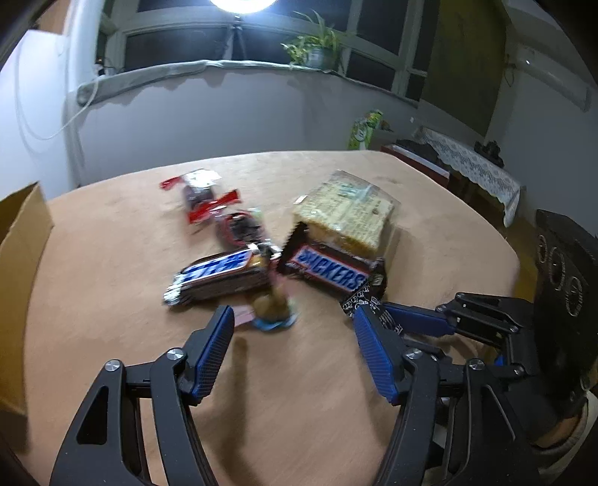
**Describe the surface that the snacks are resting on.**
The snacks are on a light brown tabletop with a curved edge.

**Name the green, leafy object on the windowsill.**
A potted plant

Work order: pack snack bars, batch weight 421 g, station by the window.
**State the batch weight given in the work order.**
The batch weight is 421 g.

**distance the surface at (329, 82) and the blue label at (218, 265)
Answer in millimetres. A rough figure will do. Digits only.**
880

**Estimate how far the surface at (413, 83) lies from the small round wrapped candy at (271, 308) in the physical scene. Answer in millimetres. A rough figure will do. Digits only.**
2400

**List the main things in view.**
In view are Snickers bars, small wrapped sweets, a clear-wrapped pale yellow block of food, a cardboard box, a potted plant, a lamp and black and blue gripper jaws.

